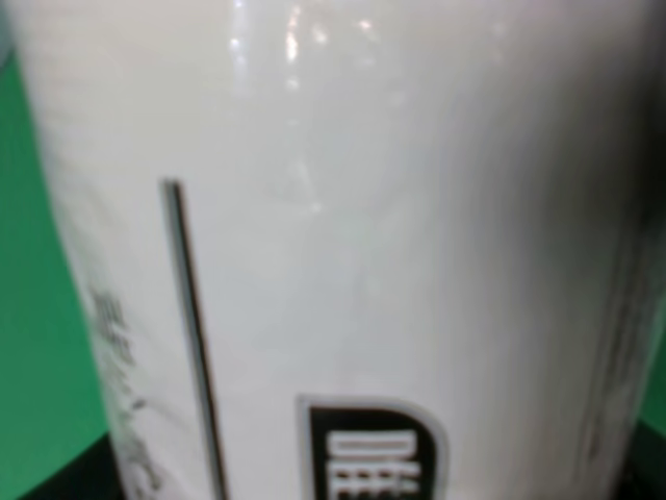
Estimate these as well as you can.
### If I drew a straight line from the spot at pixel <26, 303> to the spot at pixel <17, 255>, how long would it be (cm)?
3.8

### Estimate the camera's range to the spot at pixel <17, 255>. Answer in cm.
41.9

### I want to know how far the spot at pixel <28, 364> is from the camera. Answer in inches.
15.0

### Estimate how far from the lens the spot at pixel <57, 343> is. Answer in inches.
15.1

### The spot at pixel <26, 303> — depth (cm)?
40.1

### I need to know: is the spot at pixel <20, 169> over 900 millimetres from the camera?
no

